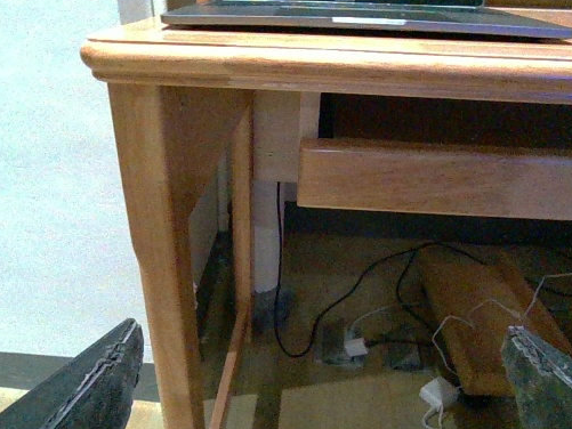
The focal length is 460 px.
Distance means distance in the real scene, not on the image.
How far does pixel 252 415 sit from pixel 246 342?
0.629ft

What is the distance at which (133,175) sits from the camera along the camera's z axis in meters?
0.344

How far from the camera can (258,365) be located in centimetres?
99.1

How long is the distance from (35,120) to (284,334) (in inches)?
27.60

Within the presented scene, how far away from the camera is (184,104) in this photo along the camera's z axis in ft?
1.185

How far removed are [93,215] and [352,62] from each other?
21.32 inches

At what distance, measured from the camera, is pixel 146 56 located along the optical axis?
0.287 metres

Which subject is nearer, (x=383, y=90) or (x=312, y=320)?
(x=383, y=90)

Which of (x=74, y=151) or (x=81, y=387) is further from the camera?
(x=74, y=151)

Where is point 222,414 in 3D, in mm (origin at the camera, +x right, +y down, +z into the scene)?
(-116, 364, 803)

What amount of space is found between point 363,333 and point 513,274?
45.3cm

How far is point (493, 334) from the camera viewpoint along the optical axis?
101.8 centimetres

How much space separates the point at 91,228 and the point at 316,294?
0.673 metres

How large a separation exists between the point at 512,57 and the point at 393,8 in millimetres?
189

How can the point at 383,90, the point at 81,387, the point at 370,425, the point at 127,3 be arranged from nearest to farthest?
1. the point at 81,387
2. the point at 383,90
3. the point at 127,3
4. the point at 370,425

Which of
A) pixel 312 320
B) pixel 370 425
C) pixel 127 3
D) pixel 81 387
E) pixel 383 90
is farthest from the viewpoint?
pixel 312 320

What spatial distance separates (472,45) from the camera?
0.317 m

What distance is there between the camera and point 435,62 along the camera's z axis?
0.918ft

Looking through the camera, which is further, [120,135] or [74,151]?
[74,151]

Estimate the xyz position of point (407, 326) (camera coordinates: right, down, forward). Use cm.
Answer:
(30.1, 28.0, 111.9)

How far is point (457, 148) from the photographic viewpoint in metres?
0.317

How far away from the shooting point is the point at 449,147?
1.048 feet

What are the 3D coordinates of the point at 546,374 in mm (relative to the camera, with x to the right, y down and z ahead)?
(50, 31, 85)
